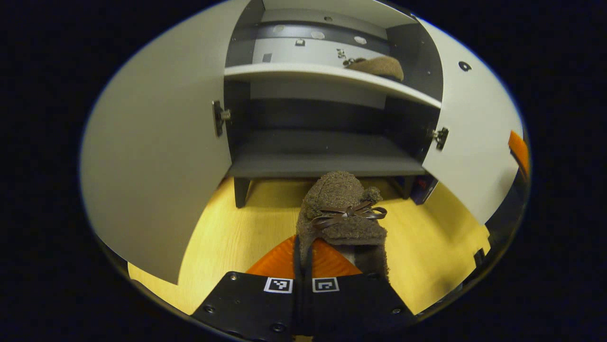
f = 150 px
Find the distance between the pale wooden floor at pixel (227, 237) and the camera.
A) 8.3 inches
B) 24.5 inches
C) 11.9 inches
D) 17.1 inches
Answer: C)
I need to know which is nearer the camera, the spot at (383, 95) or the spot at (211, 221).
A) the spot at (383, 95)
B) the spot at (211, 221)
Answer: B)
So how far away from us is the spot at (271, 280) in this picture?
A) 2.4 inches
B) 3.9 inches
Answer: A)
